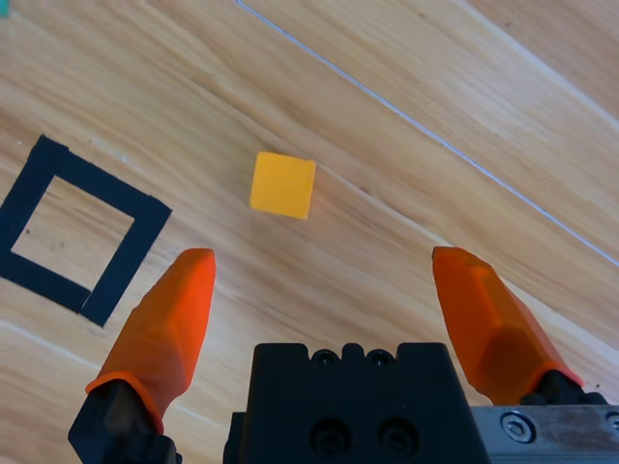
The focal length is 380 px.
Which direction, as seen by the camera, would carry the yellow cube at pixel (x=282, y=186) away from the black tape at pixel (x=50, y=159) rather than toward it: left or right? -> Right.
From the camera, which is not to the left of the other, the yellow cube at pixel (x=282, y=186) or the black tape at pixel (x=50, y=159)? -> The yellow cube.
